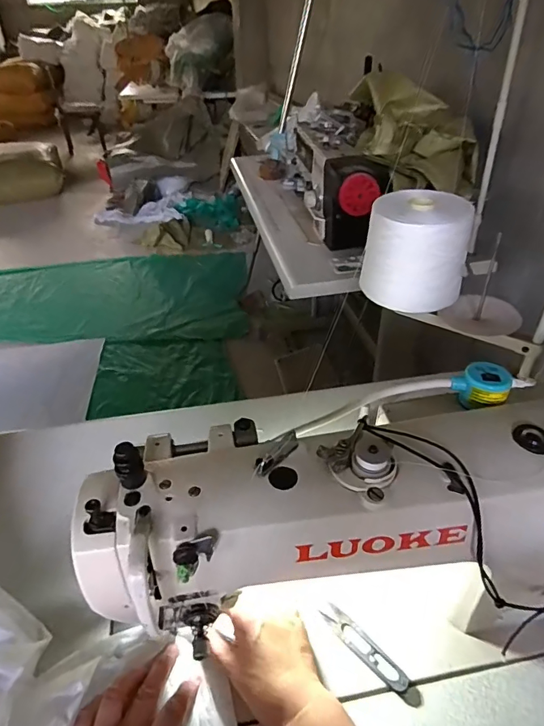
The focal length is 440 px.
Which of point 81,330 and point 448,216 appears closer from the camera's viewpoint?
point 448,216

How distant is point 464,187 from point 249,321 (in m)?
1.404

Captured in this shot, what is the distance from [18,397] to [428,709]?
6.767ft

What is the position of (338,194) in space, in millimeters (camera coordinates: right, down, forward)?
(164, -414, 1095)

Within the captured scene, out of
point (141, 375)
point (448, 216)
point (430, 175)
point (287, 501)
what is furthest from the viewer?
point (141, 375)

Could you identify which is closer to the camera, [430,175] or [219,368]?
[430,175]

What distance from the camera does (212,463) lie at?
0.337 metres

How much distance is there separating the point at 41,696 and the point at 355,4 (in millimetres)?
2755

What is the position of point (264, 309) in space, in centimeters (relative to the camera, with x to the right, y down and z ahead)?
(-4.1, -28.4, 238.1)

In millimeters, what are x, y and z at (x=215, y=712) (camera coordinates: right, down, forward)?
(-50, 308, 392)

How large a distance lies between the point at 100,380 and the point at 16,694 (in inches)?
64.10

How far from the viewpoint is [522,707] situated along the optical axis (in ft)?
1.298

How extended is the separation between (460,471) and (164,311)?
2279mm

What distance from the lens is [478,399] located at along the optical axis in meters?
0.398

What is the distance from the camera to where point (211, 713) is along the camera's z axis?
391 millimetres

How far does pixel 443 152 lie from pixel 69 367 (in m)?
1.736

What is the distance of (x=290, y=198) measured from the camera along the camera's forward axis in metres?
1.503

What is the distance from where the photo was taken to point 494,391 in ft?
1.299

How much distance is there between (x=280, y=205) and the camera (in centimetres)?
150.8

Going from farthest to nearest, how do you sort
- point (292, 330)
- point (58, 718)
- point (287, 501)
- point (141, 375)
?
point (292, 330) > point (141, 375) > point (58, 718) > point (287, 501)

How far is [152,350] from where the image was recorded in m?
2.155

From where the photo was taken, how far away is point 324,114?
80.47 inches

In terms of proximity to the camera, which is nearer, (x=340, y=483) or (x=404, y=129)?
(x=340, y=483)
